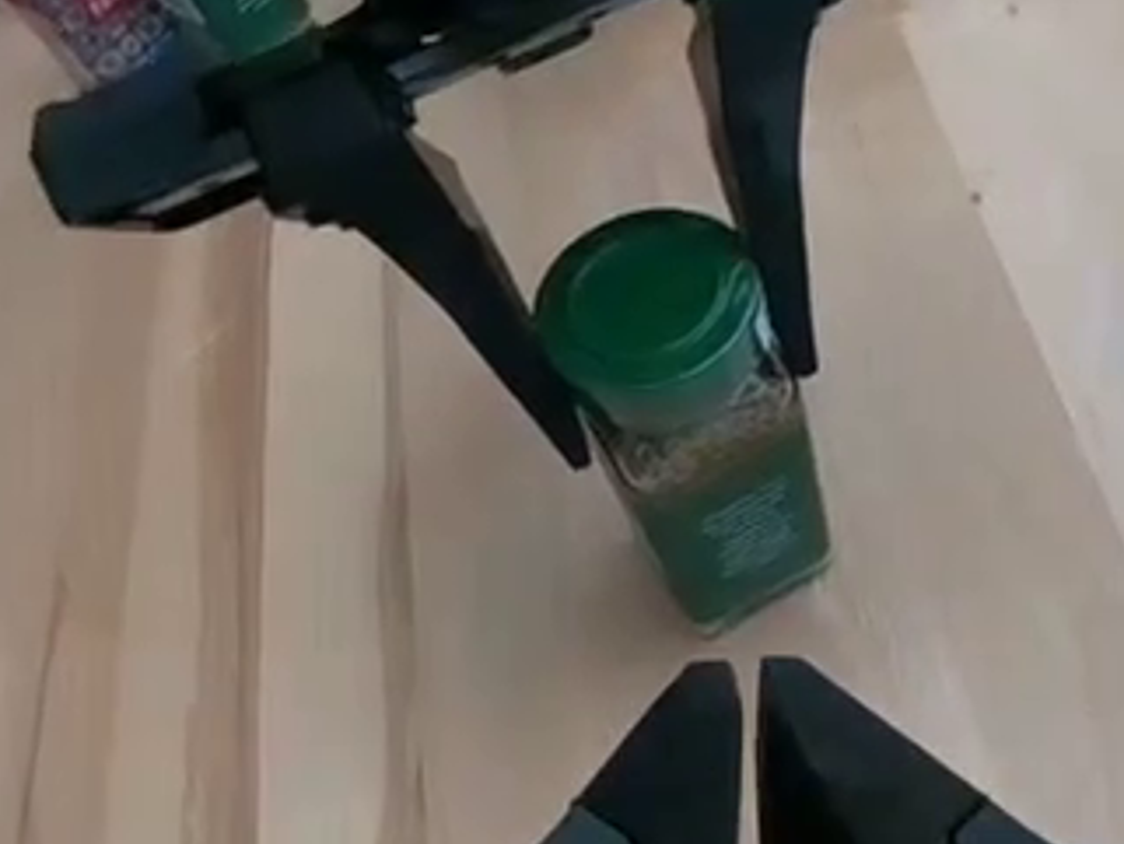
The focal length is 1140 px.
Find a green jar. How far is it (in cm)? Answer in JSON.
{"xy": [653, 306], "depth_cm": 21.4}
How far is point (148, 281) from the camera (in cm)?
42.0
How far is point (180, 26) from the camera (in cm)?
45.9
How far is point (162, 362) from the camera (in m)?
0.396
